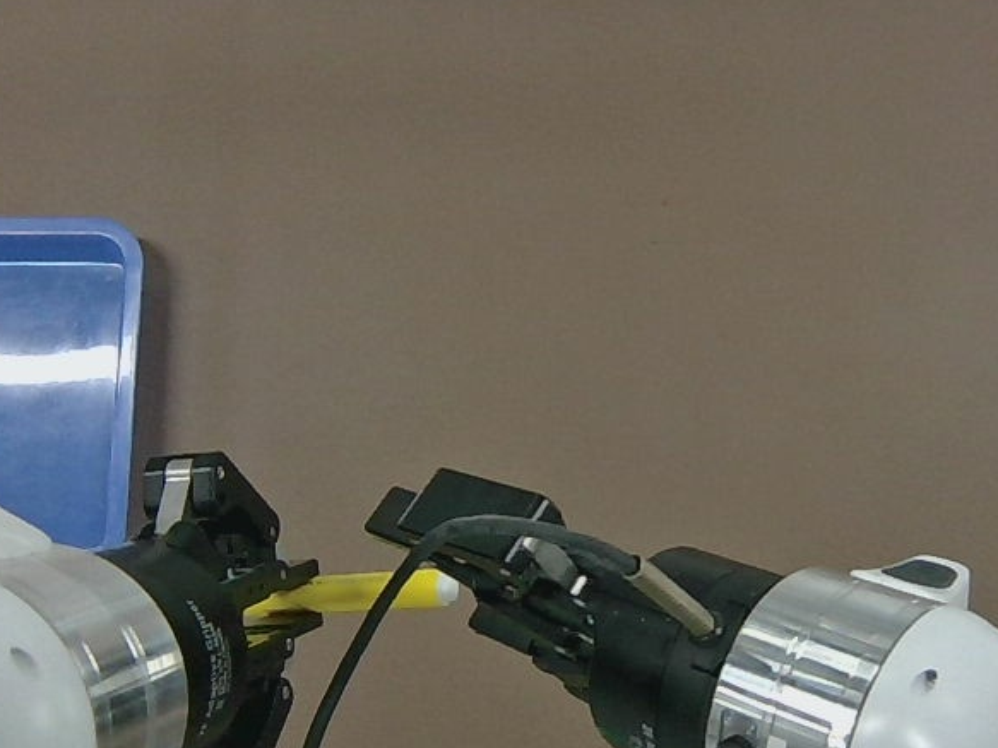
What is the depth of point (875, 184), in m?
0.917
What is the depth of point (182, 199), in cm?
89.6
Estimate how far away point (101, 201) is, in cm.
89.5
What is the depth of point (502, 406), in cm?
88.5
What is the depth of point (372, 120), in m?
0.923
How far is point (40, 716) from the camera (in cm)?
27.4
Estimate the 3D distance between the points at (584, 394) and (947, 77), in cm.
38.1
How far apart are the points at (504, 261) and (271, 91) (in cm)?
23.3
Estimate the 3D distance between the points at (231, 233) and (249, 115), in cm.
9.7
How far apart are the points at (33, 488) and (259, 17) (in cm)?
40.0
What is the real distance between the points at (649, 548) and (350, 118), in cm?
41.1
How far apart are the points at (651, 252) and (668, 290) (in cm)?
3.2
